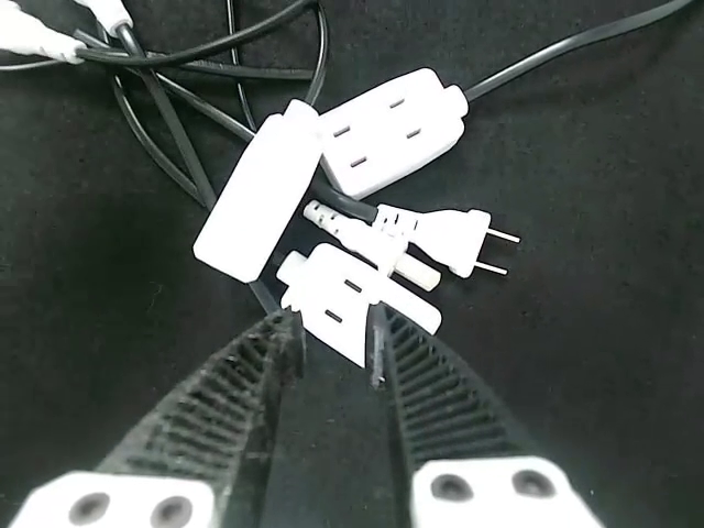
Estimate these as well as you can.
1. Which of these is closer to the viewer: the long white block at pixel <257, 187> or the white multi-slot outlet block at pixel <391, 132>?
the long white block
2. Give me the width of the white multi-slot outlet block at pixel <391, 132>, please. No need to be exact.
3 cm
3. real length of the white multi-slot outlet block at pixel <391, 132>? No need to be exact.
6 cm
4. How wide do my fingers need to spread to hold the long white block at pixel <257, 187>? No need to be exact.
2 cm
5. Let me know the length of the long white block at pixel <257, 187>. No need to be exact.
6 cm
6. What's the z-distance of the white two-prong plug at pixel <441, 237> from the camera? No need to be exact.
17 cm
